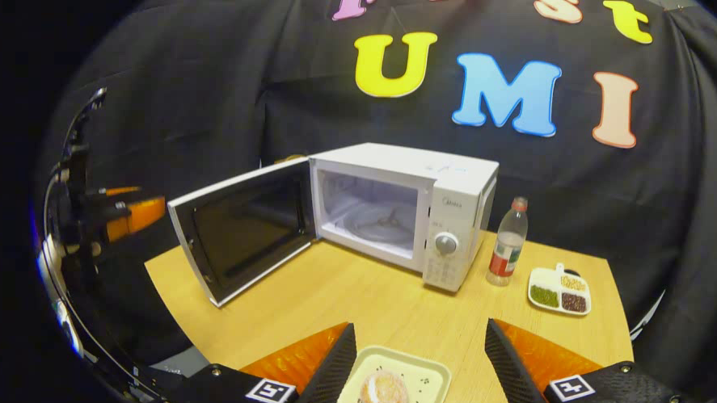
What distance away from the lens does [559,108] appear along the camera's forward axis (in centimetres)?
57.6

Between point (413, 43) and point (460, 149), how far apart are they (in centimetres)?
48.4

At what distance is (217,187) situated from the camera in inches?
15.44

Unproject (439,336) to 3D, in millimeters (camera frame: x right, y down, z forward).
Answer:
(124, 256, 361)

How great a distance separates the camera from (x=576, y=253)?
54.4 cm

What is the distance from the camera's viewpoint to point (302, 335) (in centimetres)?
37.4

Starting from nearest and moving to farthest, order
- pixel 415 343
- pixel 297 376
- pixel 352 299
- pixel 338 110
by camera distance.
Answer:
pixel 297 376 < pixel 415 343 < pixel 352 299 < pixel 338 110

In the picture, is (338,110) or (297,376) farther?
(338,110)

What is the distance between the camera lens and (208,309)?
1.360 ft

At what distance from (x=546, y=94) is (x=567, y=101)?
7.4 centimetres

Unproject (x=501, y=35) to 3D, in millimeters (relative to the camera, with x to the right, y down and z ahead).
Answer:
(422, -650, 599)

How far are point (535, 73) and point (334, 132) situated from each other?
30.64 inches

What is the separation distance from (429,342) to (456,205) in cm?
26.3

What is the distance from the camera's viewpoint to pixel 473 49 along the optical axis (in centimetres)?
66.6

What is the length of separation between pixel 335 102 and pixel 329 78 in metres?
0.124

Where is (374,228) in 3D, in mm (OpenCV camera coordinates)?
(38, 73, 622)

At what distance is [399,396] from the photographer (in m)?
0.235

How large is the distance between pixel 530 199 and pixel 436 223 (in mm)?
496

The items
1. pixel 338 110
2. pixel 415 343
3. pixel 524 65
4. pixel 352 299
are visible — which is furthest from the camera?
pixel 338 110

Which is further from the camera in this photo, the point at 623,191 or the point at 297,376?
the point at 623,191

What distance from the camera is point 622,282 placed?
506mm

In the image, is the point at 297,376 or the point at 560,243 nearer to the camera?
the point at 297,376

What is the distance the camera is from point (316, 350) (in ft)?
0.352
